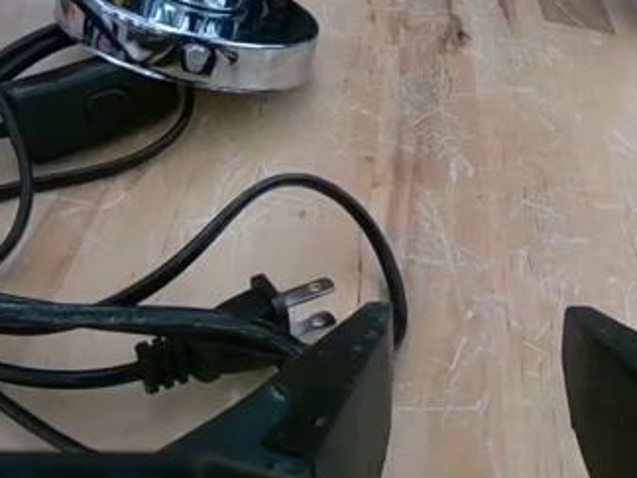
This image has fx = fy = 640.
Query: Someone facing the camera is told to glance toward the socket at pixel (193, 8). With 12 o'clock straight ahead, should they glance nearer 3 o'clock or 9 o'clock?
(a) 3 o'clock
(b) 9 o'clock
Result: a
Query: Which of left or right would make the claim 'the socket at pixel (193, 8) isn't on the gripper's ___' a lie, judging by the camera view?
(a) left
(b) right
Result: a
